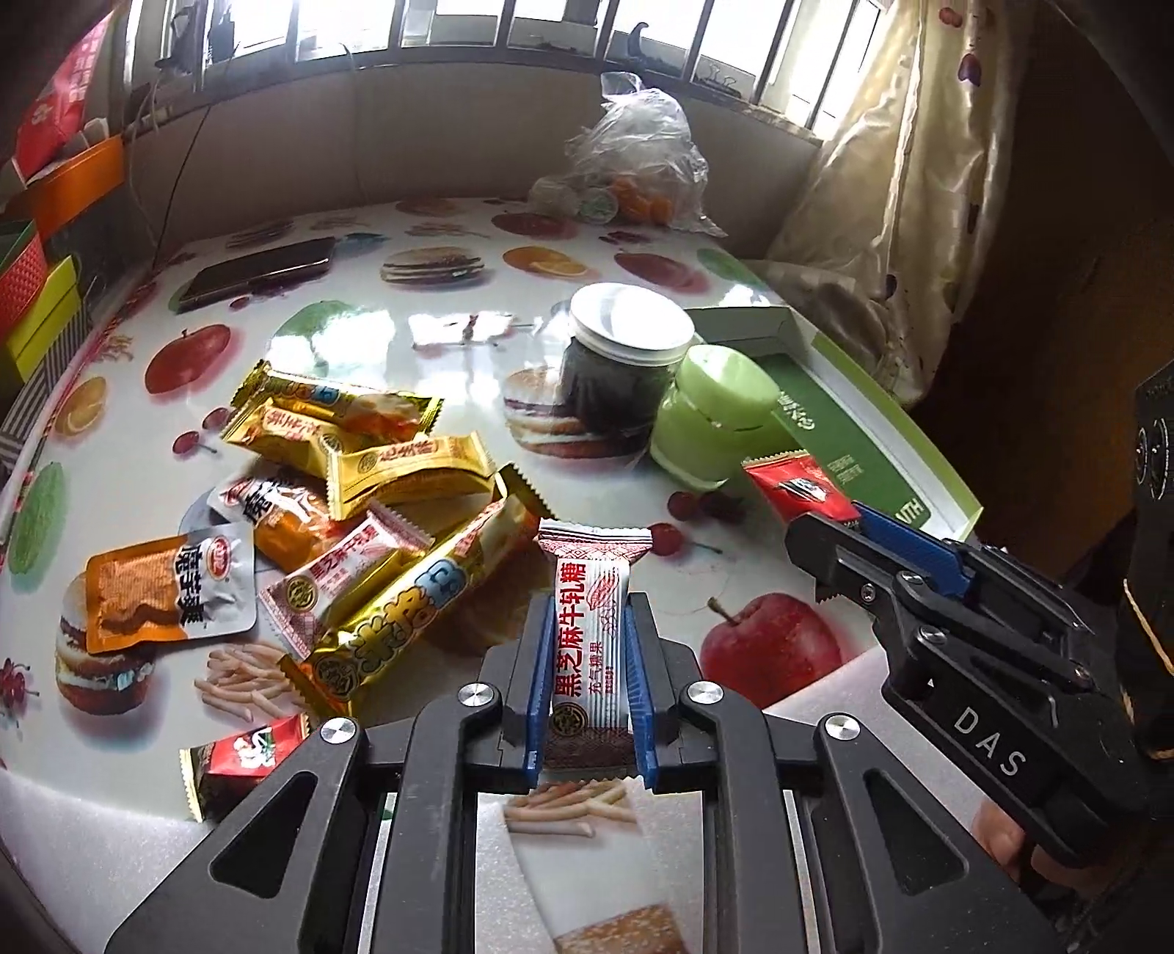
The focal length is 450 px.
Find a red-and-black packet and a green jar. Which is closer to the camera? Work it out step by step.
Red-and-black packet: pixel (792, 481), depth ≈ 15.3 cm
Green jar: pixel (719, 402), depth ≈ 20.0 cm
Depths: 15.3 < 20.0
Closer: red-and-black packet
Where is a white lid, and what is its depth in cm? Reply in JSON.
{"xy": [625, 323], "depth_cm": 22.5}
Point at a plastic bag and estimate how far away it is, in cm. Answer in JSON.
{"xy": [637, 170], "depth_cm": 42.5}
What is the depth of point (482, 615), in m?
0.179
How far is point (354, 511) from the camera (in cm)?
18.0
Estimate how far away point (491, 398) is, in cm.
25.7
